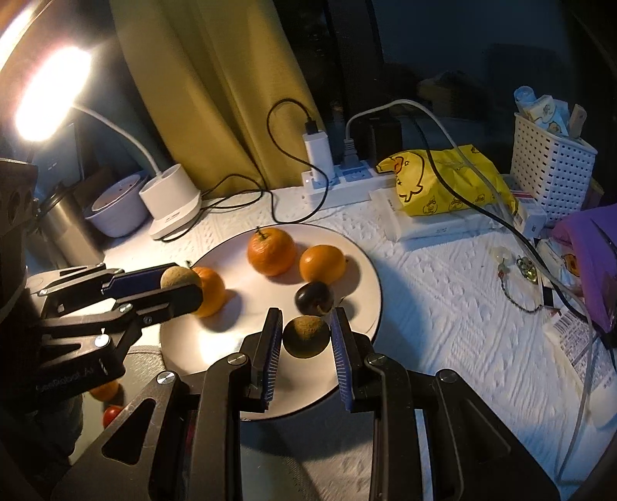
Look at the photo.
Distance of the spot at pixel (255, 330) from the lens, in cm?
about 17.7 centimeters
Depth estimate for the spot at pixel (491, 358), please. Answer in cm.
about 11.6 centimeters
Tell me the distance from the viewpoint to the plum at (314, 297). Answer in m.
about 0.163 meters
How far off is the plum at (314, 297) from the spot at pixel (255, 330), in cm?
about 5.6 centimeters
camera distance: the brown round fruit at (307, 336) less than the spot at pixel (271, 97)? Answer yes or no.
yes
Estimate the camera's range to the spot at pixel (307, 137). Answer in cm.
about 27.4 centimeters
